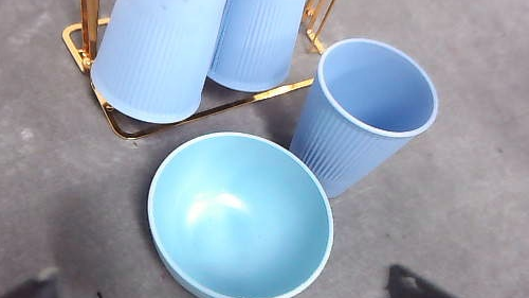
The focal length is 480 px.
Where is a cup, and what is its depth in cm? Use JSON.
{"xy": [156, 52], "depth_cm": 30.3}
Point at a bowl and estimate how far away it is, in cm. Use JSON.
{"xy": [240, 213], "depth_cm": 35.5}
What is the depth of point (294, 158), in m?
0.333
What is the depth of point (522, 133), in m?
0.489
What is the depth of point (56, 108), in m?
0.380
